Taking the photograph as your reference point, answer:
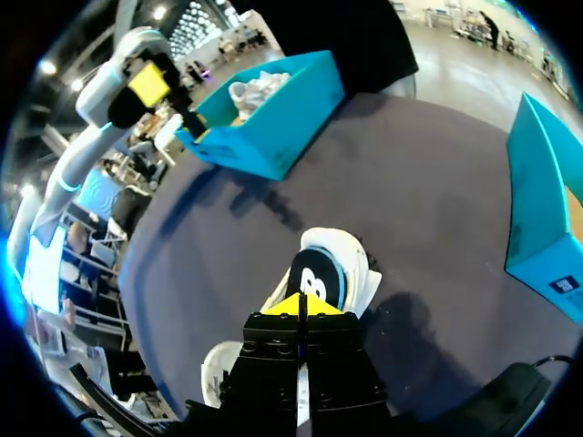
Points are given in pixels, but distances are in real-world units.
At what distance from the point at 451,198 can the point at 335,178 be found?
192mm

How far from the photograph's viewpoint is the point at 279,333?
0.073 meters

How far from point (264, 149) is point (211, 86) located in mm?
5518

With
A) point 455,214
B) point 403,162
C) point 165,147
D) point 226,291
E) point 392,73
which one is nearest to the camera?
point 455,214

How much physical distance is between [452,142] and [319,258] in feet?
1.100

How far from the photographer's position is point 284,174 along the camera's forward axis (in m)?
0.351

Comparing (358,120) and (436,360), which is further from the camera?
(358,120)

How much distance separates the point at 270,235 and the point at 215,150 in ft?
0.792

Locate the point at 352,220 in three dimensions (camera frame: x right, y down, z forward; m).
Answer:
(0.070, -0.004, 0.269)

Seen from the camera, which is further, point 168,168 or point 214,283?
point 168,168

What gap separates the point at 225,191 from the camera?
0.405 meters

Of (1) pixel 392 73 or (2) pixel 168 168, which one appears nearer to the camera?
(1) pixel 392 73

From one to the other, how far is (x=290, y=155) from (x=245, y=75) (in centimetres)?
40.0

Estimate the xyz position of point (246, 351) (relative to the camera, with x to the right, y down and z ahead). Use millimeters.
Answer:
(-23, 52, 62)

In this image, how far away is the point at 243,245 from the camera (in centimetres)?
32.3

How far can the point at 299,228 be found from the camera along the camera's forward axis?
29.6 cm

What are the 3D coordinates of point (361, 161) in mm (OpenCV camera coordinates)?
(97, -107, 306)

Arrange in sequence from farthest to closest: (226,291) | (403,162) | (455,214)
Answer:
1. (226,291)
2. (403,162)
3. (455,214)

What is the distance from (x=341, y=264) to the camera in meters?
0.140

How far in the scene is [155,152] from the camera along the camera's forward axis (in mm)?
2442

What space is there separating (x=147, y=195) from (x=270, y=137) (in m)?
1.493

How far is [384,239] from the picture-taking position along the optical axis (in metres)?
0.241

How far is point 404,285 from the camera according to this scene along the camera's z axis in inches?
8.17
